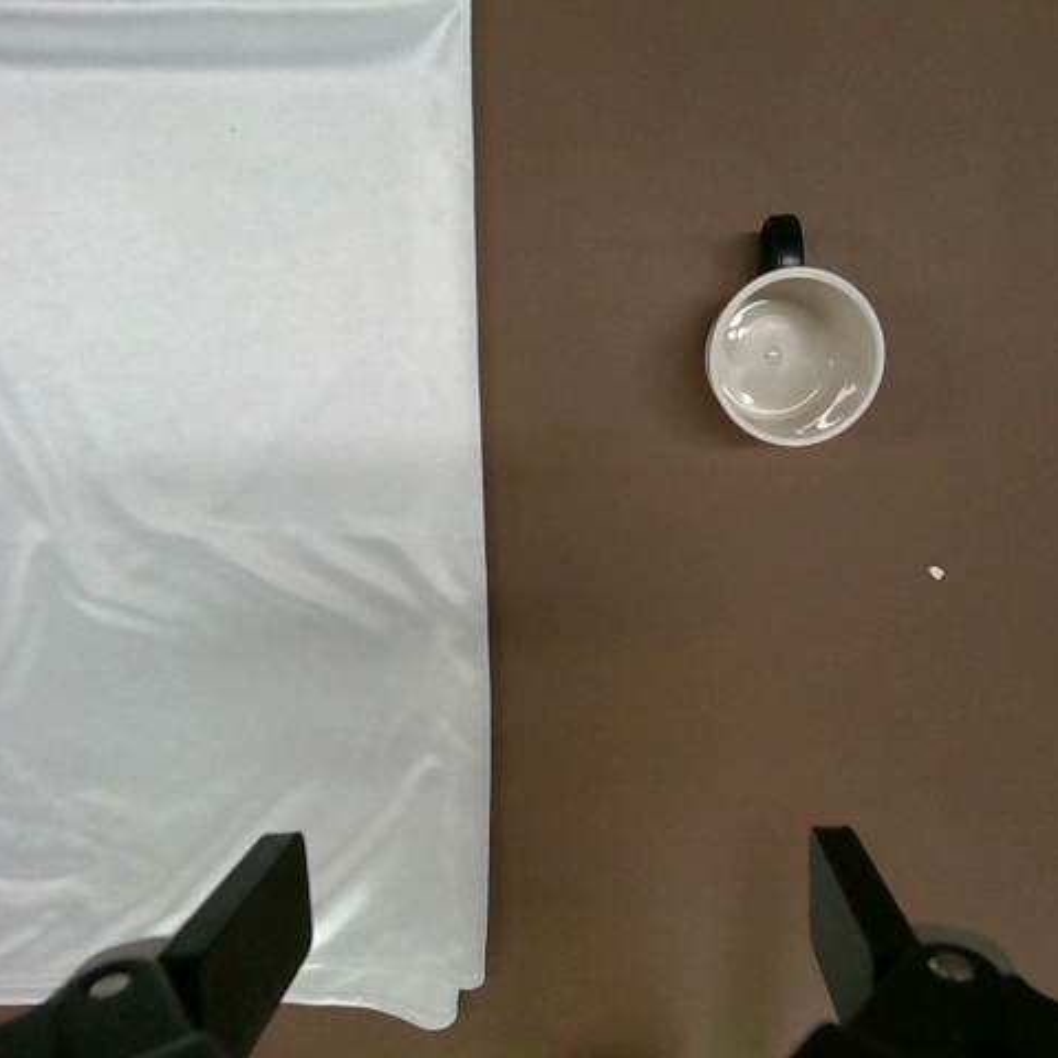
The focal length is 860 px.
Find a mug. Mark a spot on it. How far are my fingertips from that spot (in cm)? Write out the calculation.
Where the fingertips would meet: pixel (562, 843), depth ≈ 16.4 cm
Mug: pixel (796, 347), depth ≈ 54.3 cm
Forward = object depth - fingertip depth = 54.3 - 16.4 = 37.9 cm
Right of the fingertips ≈ 12.4 cm
Down from the fingertips ≈ -17.8 cm
Distance = √(forward² + right² + down²) = √(37.9² + 12.4² + (-17.8)²) = 43.7 cm
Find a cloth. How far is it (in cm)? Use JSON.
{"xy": [199, 534], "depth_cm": 57.8}
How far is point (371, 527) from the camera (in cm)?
57.5
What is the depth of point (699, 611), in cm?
58.5
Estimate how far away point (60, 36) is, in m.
0.511
